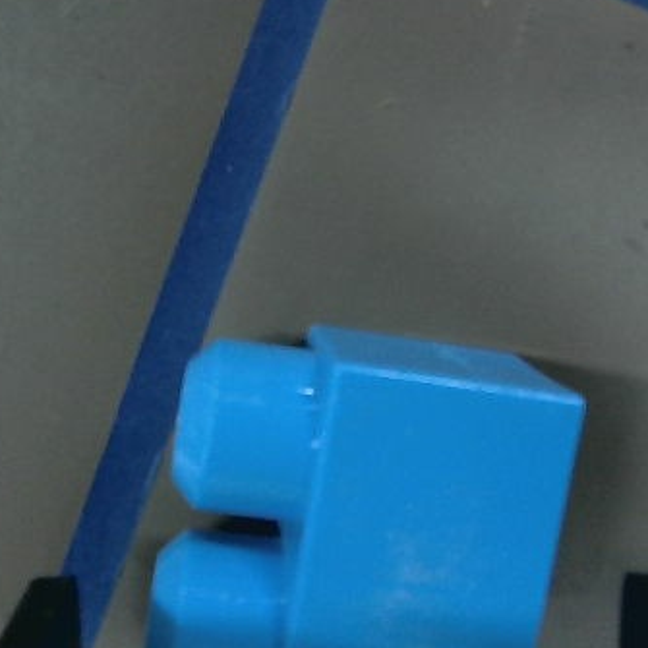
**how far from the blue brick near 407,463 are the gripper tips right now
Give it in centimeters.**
Around 4.4 cm

